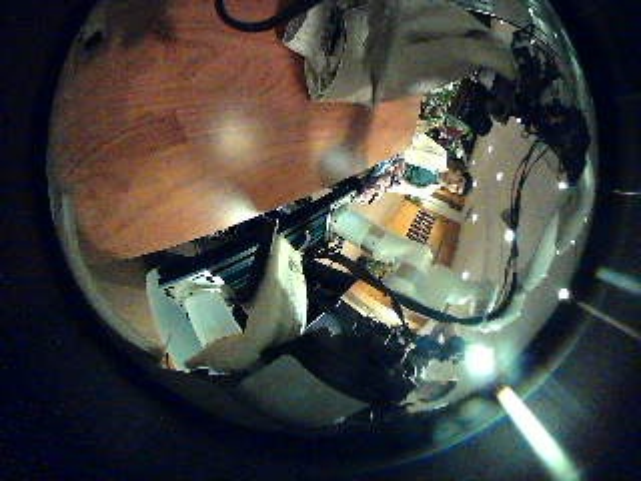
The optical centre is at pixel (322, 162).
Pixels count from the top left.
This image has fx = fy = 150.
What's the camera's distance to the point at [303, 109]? Roughly 0.198 metres.
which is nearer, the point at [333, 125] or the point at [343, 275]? The point at [333, 125].
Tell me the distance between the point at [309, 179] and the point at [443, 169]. Roughly 1.234 metres.
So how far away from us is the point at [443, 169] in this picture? Roughly 1.001 metres.
